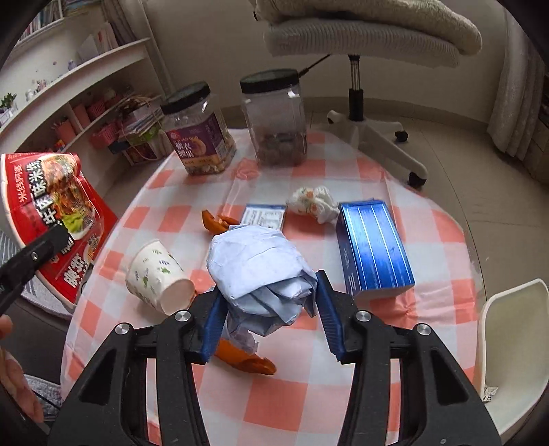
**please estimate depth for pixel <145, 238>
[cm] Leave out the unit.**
32.6

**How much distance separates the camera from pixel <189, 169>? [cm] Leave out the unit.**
39.6

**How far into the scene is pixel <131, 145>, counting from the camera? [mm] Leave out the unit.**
1026

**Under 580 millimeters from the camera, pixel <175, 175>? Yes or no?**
yes

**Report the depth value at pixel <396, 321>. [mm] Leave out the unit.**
178

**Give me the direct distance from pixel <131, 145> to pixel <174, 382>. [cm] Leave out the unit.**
141.1

